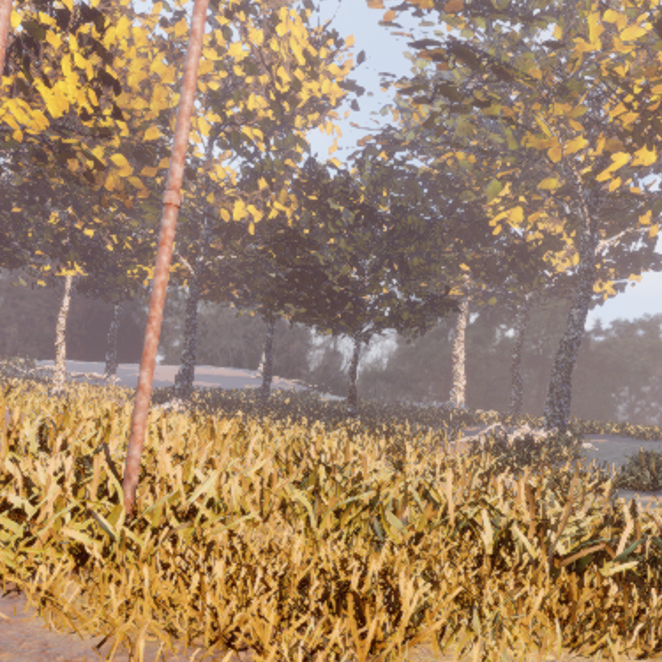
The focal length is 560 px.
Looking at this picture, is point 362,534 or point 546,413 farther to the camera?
point 546,413

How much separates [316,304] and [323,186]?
9093 millimetres

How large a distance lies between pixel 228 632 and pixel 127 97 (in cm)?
3389

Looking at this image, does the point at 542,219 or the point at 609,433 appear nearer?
the point at 609,433

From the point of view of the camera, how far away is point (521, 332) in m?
52.0

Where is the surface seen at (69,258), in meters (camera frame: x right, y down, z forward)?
(-20.53, -5.28, 45.64)

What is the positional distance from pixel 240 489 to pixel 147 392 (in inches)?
83.5

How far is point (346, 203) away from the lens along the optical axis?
138 ft

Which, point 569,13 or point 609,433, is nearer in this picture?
point 569,13

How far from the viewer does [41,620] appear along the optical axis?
434 centimetres

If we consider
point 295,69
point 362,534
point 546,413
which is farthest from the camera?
point 295,69

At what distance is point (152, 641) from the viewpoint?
4.02 metres

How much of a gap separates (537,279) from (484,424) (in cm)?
1238

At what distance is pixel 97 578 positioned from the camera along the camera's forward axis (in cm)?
456

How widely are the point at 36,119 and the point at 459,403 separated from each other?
4411cm

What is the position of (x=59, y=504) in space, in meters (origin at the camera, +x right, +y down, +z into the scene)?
(-3.02, 1.94, 6.03)

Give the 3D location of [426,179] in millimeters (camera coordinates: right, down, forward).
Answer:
(8249, -12636, 51705)

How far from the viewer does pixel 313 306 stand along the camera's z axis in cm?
3764

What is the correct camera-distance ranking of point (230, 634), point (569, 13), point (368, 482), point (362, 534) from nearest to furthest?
point (230, 634), point (362, 534), point (368, 482), point (569, 13)

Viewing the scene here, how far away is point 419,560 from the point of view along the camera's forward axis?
5.65 m

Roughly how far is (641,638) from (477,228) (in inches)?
1743

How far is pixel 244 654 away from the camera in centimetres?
388

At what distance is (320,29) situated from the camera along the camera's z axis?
55.7m
